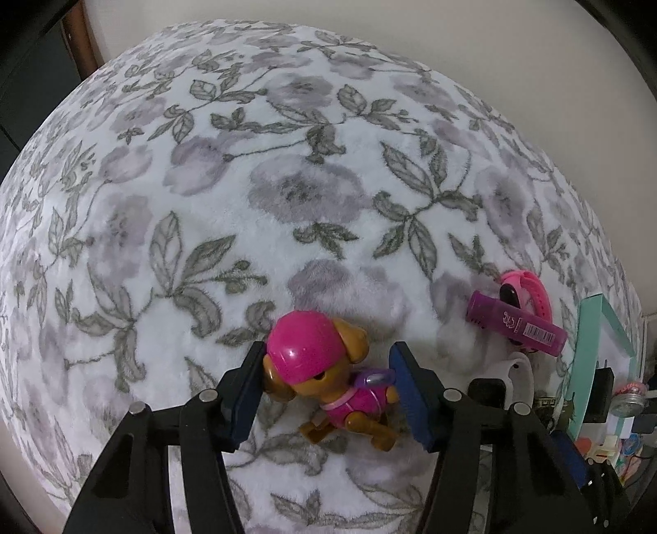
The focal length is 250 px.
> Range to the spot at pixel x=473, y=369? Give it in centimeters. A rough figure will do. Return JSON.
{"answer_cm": 14}
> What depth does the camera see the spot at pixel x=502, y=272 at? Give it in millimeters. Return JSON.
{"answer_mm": 156}
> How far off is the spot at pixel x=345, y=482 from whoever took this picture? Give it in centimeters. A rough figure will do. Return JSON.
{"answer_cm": 11}
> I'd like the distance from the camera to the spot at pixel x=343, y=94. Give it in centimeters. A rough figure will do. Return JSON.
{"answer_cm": 18}
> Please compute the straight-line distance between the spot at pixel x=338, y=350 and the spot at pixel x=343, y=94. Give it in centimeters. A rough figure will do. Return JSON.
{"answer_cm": 22}
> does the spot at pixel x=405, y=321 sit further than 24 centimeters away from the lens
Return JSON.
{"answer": false}
